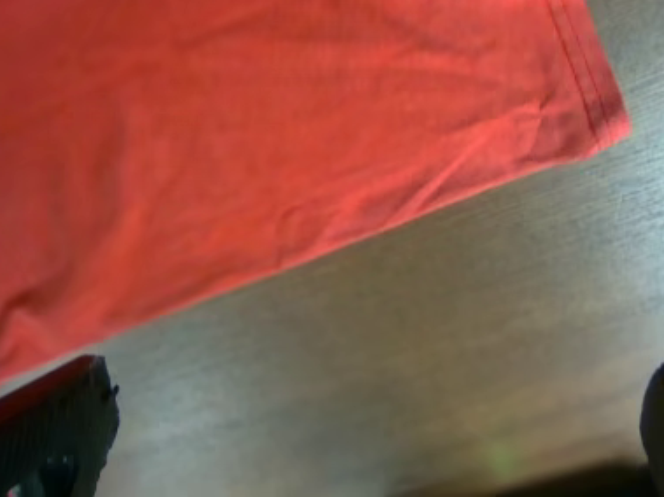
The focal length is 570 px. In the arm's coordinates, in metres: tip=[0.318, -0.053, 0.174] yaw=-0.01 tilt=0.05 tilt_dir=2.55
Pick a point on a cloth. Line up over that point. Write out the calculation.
Cloth: at (183, 69)
Going straight down, the gripper lands at: (396, 99)
Gap right in the picture ≈ -0.099 m
Gap up in the picture ≈ 0.013 m
Picture right, in the arm's axes = (cos(yaw), sin(yaw)) = (cos(-0.01), sin(-0.01)) = (1.000, -0.010)
Picture up, in the arm's axes = (-sin(yaw), cos(yaw)) = (0.010, 1.000)
Move = gap right * picture right + gap up * picture up = -0.099 * (1.000, -0.010) + 0.013 * (0.010, 1.000) = (-0.099, 0.014) m
Target = tip + move = (0.318, -0.053) + (-0.099, 0.014) = (0.219, -0.039) m
Length of the move = sqrt((-0.099)^2 + 0.014^2) = 0.100 m
Lined up already (within 0.02 m)? 0.100 >= 0.02, so no
